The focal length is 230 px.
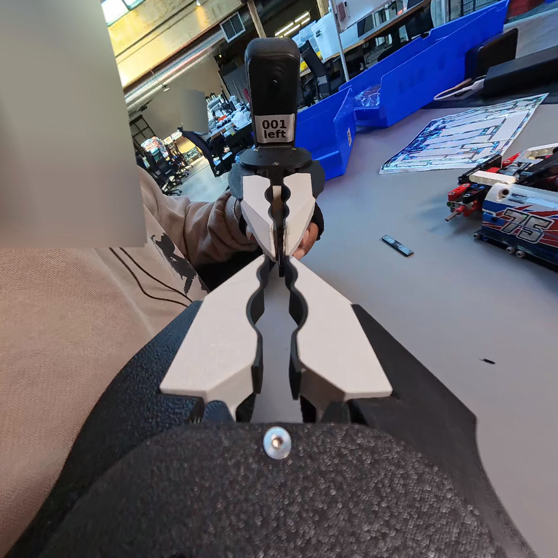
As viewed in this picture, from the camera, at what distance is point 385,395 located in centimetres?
6.3

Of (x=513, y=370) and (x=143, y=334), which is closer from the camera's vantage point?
(x=513, y=370)

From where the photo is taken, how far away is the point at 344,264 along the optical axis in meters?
0.30

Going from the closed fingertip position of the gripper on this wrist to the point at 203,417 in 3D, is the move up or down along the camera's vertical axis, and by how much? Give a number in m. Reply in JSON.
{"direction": "down", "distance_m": 0.050}

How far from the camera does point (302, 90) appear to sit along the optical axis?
387.2cm

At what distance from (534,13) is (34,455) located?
5543mm

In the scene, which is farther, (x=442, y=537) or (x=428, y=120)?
(x=428, y=120)

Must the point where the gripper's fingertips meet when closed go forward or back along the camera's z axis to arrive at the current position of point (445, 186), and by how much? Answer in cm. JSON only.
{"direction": "forward", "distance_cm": 15.9}

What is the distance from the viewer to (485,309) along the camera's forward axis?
0.608 feet

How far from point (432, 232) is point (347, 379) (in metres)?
0.27

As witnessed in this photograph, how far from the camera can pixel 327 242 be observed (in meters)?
0.34

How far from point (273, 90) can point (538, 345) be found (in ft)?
0.92

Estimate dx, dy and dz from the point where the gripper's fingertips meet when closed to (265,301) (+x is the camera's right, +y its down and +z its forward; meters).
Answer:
(-0.018, 0.045, 0.163)

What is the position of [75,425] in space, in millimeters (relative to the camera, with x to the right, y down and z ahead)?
(-123, 89, 142)

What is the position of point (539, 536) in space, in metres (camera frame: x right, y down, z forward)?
(0.120, 0.119, 0.108)

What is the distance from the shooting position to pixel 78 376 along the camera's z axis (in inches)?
5.98

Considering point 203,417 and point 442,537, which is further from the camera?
point 203,417

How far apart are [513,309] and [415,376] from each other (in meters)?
0.17

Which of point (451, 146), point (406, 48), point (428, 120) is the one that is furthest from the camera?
point (406, 48)

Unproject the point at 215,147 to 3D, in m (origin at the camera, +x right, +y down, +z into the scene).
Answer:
(-0.762, -1.570, 2.795)

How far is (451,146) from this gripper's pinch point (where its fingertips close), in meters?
0.40

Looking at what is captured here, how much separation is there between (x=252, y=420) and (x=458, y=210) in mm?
294

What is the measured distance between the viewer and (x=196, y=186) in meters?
4.78

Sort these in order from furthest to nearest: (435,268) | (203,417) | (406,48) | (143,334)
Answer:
(406,48), (435,268), (143,334), (203,417)

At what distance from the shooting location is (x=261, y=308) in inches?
4.32

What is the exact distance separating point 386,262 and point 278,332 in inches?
5.75

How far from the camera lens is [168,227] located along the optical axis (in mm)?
381
